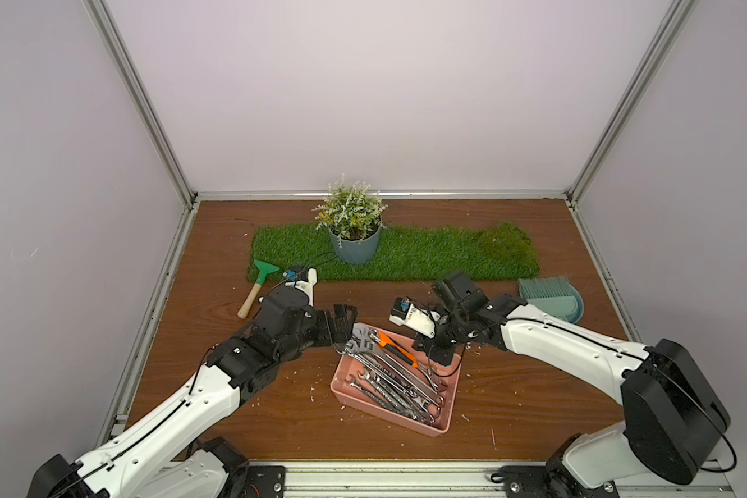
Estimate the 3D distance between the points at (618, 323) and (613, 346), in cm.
57.0
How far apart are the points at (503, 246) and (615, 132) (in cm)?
41.3
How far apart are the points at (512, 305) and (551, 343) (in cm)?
9.3
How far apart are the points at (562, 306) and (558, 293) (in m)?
0.035
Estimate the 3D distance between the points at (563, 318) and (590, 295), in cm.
10.7
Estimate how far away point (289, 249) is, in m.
1.093
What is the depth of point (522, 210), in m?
1.208
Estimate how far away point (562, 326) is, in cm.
55.1
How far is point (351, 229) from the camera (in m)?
0.980
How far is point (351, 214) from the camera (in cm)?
95.2
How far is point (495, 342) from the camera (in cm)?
62.9
